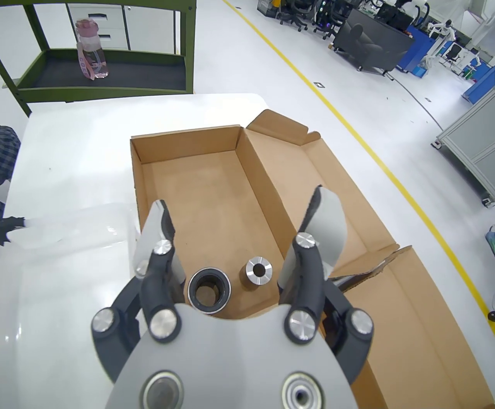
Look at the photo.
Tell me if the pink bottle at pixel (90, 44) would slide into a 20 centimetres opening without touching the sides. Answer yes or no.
yes
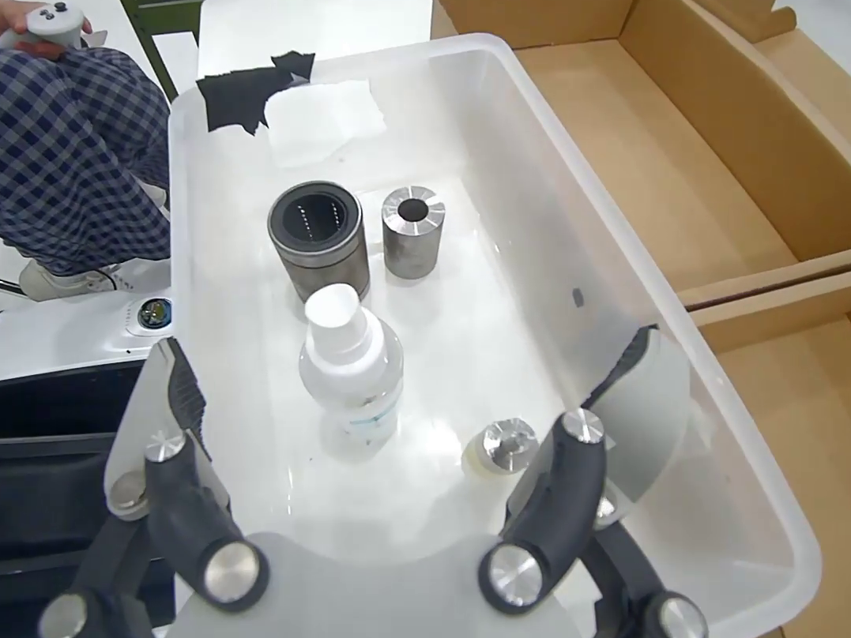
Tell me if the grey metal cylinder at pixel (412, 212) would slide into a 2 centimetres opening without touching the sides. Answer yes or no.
no
